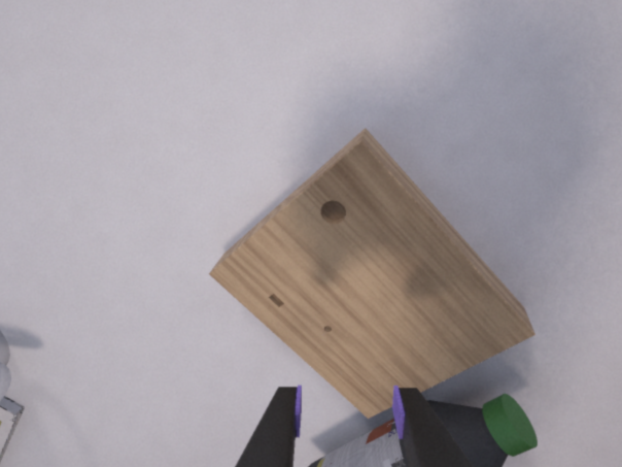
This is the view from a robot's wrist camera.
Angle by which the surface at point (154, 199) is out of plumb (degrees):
90
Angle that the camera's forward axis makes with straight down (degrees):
29
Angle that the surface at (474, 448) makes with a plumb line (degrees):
44
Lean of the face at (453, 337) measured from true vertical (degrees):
90
